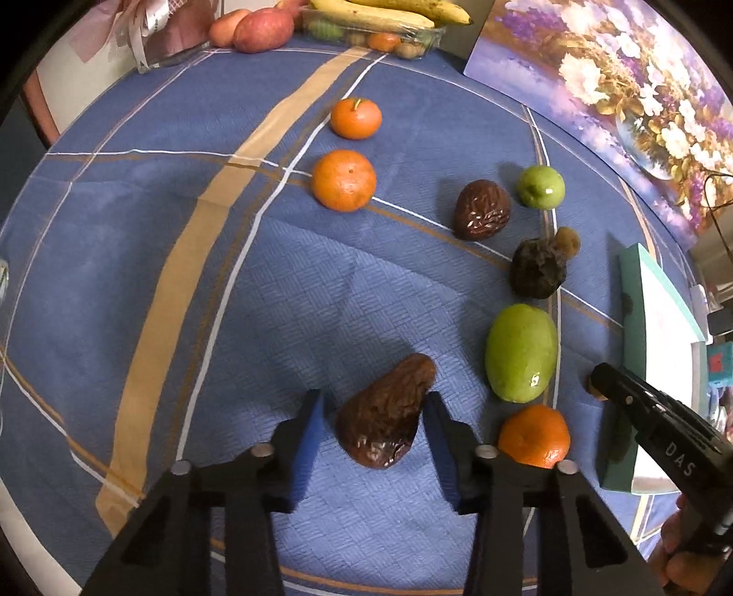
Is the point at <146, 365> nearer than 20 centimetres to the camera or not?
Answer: Yep.
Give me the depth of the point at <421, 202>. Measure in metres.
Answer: 0.163 metres.
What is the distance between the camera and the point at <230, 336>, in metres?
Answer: 0.123 metres.
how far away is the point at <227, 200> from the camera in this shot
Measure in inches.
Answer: 5.5 inches.
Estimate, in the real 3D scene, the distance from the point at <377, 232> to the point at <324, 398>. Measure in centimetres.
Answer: 9.3 centimetres.
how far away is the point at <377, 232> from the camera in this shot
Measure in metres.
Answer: 0.152 metres.
